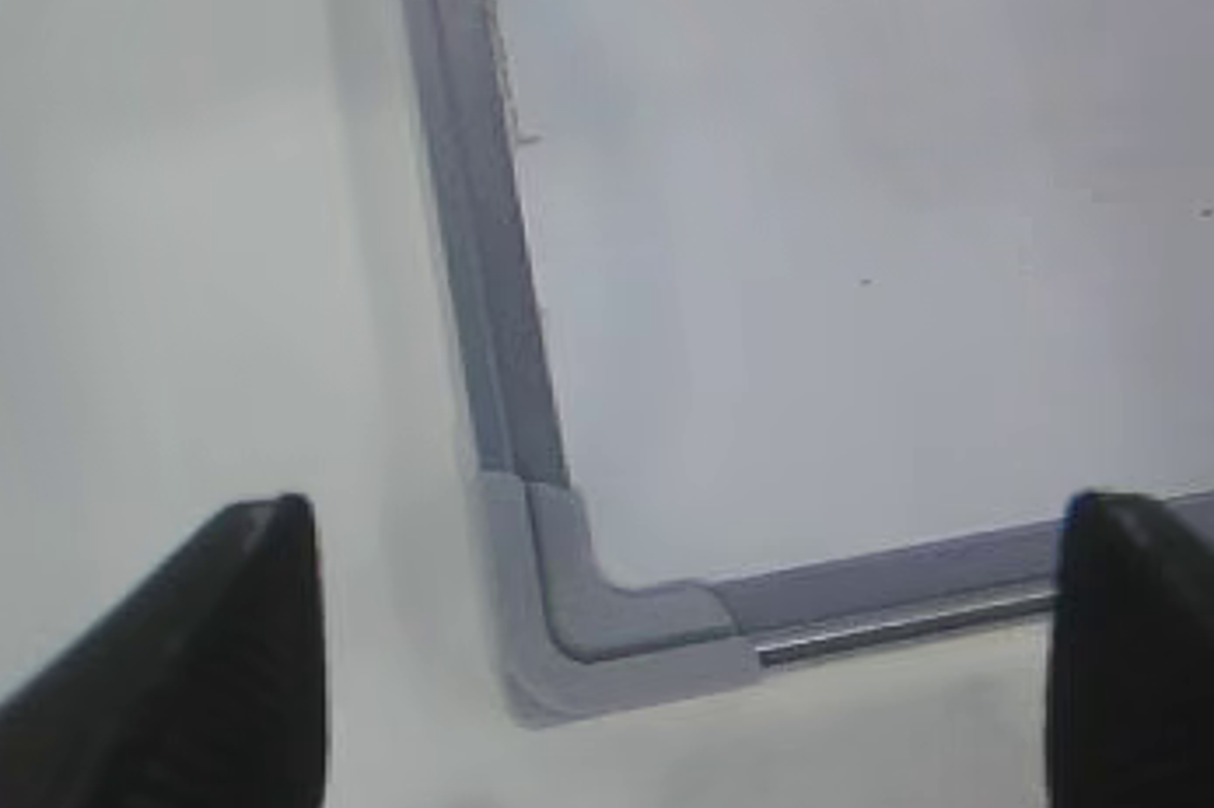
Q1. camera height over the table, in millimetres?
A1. It's 349 millimeters up.

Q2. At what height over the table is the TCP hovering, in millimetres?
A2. The tips are 225 millimeters up.

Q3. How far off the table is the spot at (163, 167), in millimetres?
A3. It's 0 millimeters up.

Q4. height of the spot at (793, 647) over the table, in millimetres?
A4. Its height is 15 millimeters.

